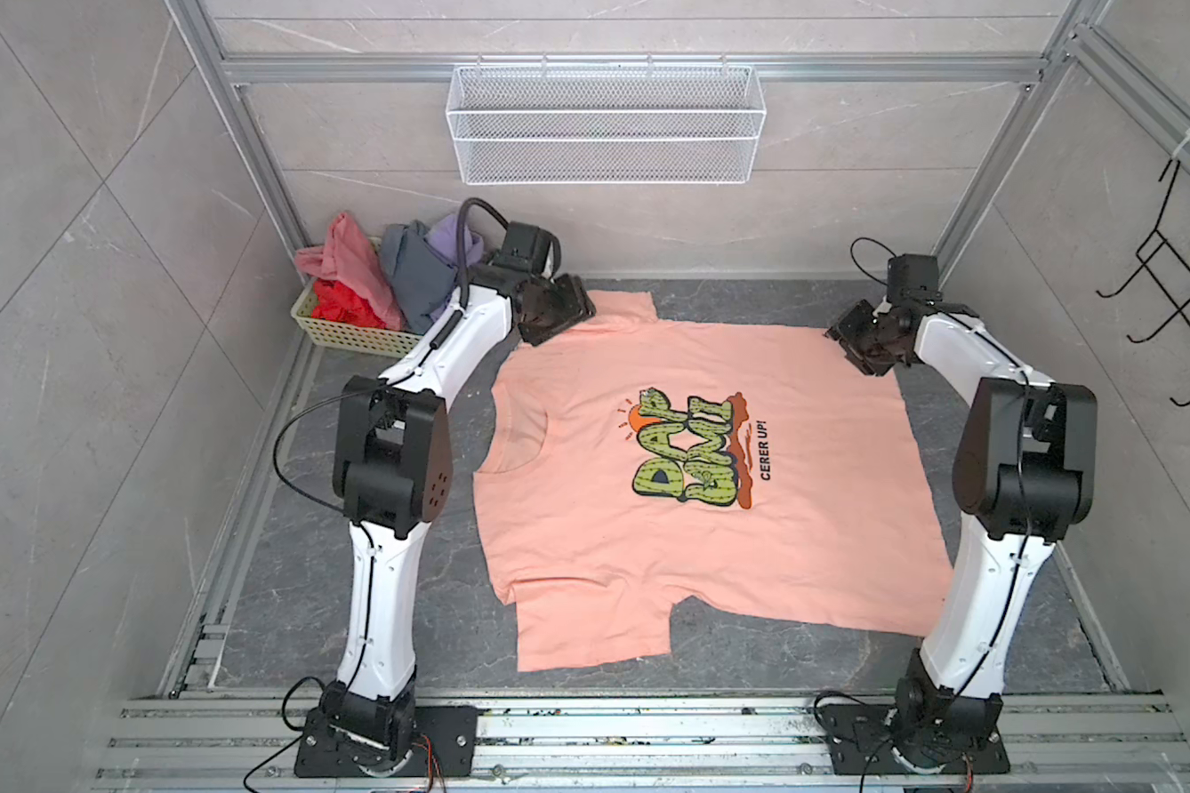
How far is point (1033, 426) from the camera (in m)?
0.601
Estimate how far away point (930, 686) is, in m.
0.659
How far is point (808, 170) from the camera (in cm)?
108.0
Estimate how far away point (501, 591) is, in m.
0.855
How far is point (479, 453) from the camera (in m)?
0.991
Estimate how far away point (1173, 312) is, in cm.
75.3
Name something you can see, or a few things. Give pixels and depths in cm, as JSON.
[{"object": "black wire hook rack", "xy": [1161, 272], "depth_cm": 78.3}, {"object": "white wire mesh basket", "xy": [510, 133], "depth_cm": 89.7}]
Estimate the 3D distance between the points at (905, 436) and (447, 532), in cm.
70.7
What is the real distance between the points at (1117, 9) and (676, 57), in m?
0.576
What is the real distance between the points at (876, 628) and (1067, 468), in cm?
38.3
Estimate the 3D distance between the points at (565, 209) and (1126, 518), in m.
0.926
